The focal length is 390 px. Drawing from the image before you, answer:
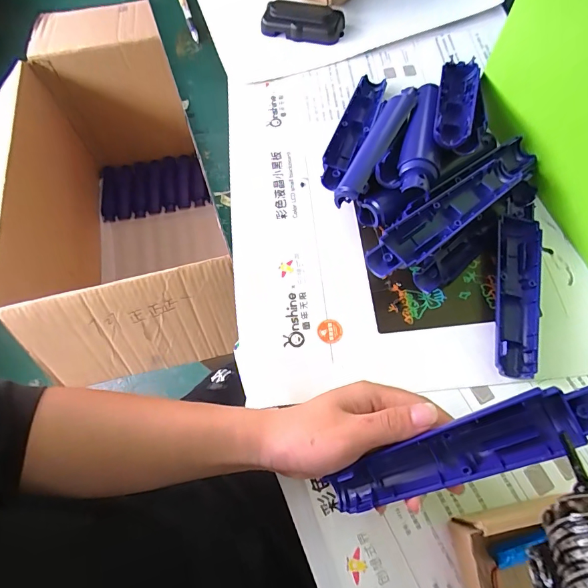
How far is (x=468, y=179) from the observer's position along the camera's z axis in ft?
1.181

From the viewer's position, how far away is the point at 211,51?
0.512 metres

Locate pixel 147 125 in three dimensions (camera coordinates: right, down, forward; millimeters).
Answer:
(-356, -410, 943)

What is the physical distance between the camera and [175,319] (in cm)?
58.5

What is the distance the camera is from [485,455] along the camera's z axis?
233mm

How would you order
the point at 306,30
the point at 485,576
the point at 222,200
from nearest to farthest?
the point at 485,576 → the point at 222,200 → the point at 306,30

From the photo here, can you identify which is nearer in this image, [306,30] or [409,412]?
[409,412]

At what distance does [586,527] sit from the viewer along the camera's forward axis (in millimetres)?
156

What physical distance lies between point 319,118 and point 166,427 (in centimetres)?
38.0

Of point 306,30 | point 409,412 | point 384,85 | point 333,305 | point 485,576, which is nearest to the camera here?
point 409,412

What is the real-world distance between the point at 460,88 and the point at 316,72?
0.586 ft

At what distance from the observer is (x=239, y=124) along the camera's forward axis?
18.13 inches

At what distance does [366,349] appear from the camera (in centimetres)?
33.9

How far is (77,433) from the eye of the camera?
0.274 m

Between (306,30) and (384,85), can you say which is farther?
(306,30)

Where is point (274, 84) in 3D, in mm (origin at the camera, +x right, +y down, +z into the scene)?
(-24, -265, 491)

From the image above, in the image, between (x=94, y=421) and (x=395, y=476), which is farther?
(x=94, y=421)

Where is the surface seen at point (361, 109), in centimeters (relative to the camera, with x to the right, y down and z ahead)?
(8.0, -21.8, 45.9)

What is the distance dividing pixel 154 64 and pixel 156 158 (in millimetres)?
245

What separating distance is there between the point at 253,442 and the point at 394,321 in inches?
6.55

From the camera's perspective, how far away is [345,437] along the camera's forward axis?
240mm

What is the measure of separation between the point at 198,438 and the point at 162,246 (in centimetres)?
78.5

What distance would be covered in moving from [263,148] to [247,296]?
18.5 cm
